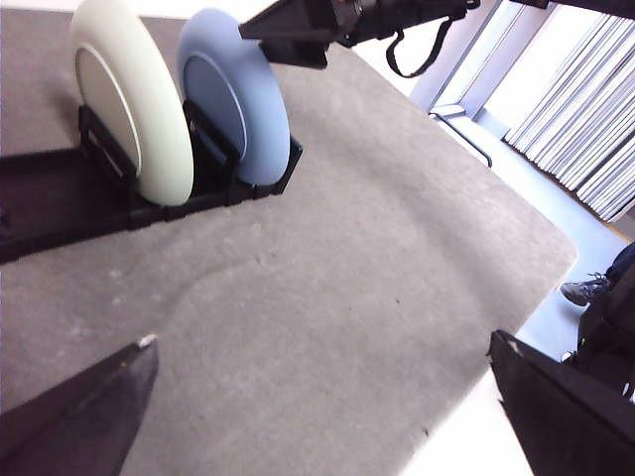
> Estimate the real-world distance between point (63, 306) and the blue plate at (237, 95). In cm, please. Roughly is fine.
25
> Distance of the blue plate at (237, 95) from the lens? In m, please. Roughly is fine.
0.44
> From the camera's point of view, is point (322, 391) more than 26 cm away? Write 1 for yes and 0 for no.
1
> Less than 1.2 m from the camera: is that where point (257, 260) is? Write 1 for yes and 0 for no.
1
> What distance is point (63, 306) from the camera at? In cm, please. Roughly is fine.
38
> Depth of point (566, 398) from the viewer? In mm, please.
88
